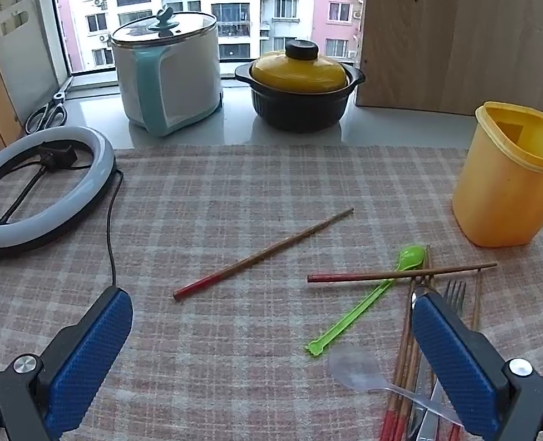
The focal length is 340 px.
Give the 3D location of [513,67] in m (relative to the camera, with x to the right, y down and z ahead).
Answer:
(0.491, -0.298, 0.511)

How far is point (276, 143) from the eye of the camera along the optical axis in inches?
19.21

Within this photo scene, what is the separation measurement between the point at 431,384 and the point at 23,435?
299 mm

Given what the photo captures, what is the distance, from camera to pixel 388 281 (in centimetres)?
32.7

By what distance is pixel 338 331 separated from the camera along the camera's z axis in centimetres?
29.0

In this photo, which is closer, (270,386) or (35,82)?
(270,386)

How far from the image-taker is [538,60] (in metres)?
0.495

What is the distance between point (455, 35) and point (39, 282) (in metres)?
0.725

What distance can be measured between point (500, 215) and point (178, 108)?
0.444 m

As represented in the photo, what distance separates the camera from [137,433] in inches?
8.70

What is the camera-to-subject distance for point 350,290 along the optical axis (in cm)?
32.3

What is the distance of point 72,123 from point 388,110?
576mm

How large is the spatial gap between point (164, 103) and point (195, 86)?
0.190 feet

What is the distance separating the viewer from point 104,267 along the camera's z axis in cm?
32.9

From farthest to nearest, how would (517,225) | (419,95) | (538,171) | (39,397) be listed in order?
(419,95)
(517,225)
(538,171)
(39,397)

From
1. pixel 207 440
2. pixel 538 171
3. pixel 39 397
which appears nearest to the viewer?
pixel 39 397

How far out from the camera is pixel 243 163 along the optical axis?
45.0 centimetres

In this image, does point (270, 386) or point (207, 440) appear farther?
point (270, 386)

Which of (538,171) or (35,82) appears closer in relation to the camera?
(538,171)

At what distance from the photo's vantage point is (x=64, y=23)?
0.537 meters

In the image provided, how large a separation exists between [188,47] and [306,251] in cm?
31.6

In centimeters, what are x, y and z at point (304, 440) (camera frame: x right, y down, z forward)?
(2.5, 17.2, 22.7)

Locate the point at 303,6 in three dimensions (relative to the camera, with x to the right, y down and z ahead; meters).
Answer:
(0.063, -0.413, 0.571)
